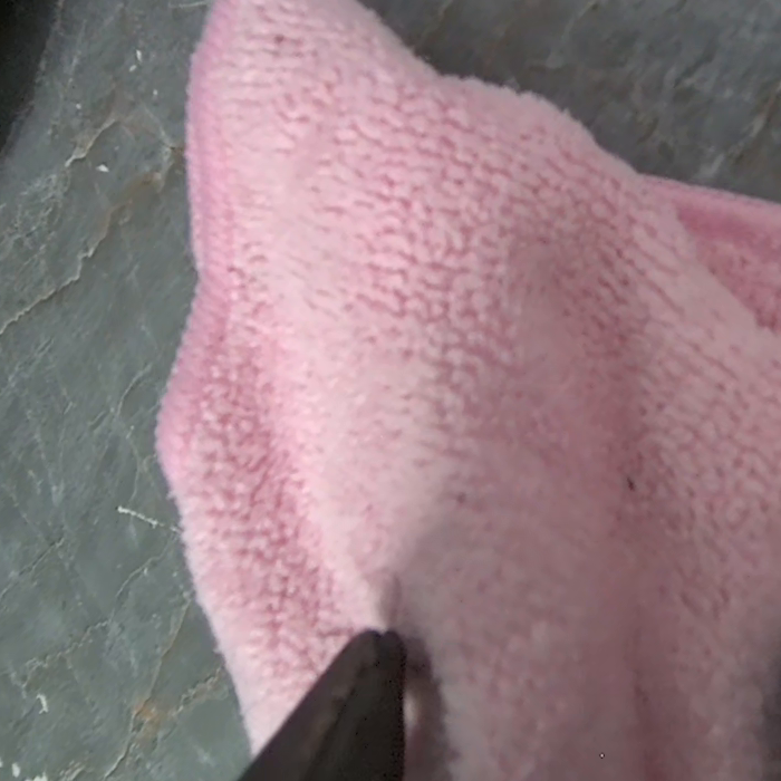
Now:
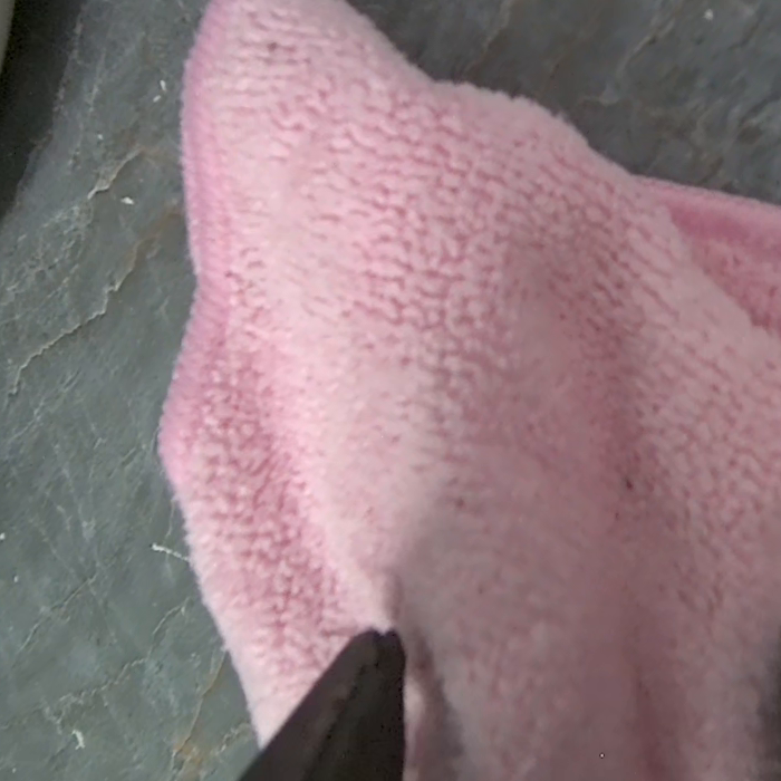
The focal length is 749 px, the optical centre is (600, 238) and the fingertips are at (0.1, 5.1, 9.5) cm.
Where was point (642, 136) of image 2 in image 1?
[584, 99]
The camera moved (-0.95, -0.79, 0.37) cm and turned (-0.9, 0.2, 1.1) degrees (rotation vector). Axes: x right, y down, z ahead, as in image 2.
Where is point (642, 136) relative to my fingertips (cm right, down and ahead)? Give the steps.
Match in image 1: (584, 99)
Lens distortion: small
With the camera's turn undone = (584, 99) rotated by (0.9, -0.2, -1.1) degrees = (579, 87)
Shift in x = 579 − 642 = -63 px
Pixels from centre = 579 − 600 = -21 px
Depth = (focal length × move right − pixels from centre × move ahead) / shift = (749 × (-0.95) − (-21) × 0.37) / (-63) = (-711.55 − (-7.77)) / (-63) = -703.78 / (-63) = 11.2 cm
Right of the camera = (x − centre x) × depth / focal length = (642 − 600) × 11.2 / 749 = 0.6 cm
Down from the camera = (y − centre y) × depth / focal length = (136 − 238) × 11.2 / 749 = -1.5 cm
From the fingertips = (right, down, depth) − fingertips = (0.6, -1.5, 11.2) − (0.1, 5.1, 9.5) = (0.5, -6.6, 1.7) cm
Between the fingers? no
